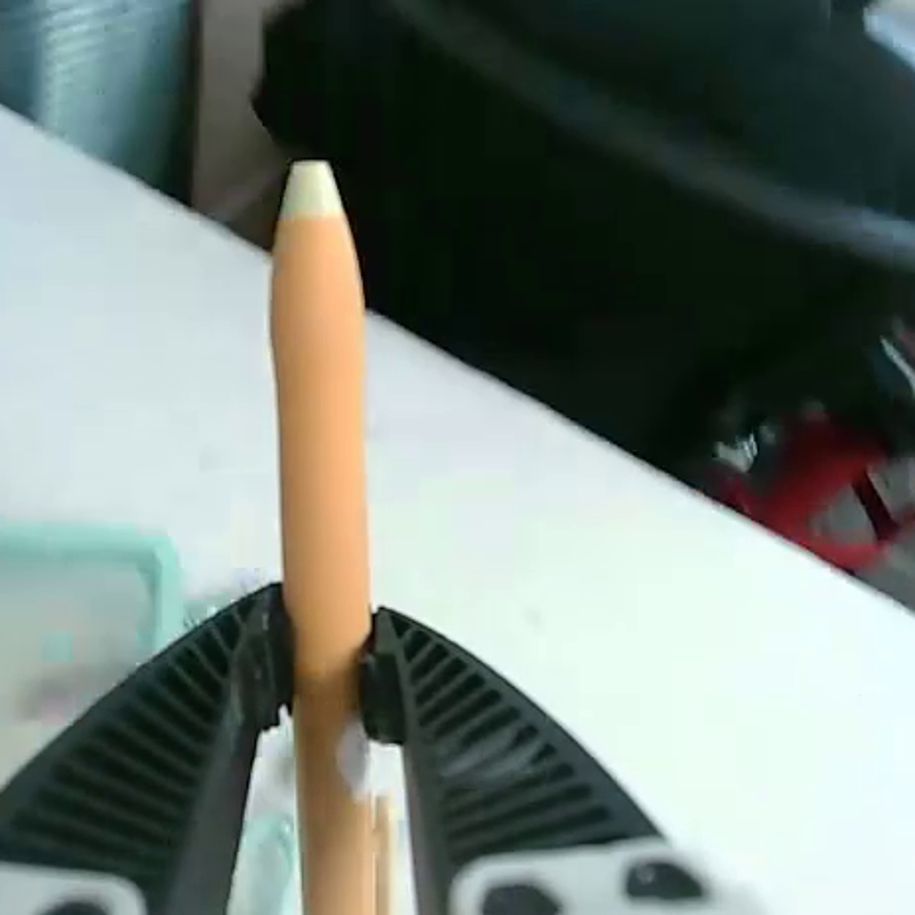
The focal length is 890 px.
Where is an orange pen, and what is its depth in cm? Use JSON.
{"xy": [314, 296], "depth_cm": 11.7}
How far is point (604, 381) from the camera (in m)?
0.716
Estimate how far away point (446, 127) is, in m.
0.645
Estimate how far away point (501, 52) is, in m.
0.541
